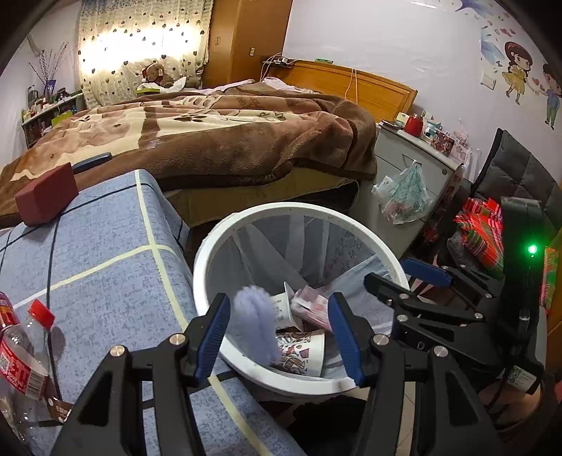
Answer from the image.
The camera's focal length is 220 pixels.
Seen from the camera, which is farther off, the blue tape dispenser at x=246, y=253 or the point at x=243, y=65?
Not found
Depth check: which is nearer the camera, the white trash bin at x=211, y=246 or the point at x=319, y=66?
white trash bin at x=211, y=246
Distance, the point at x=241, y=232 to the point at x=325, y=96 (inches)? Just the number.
41.6
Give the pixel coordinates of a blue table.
x=105, y=274
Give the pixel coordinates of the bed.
x=211, y=140
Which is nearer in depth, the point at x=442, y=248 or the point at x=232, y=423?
point at x=232, y=423
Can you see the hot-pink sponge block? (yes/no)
No
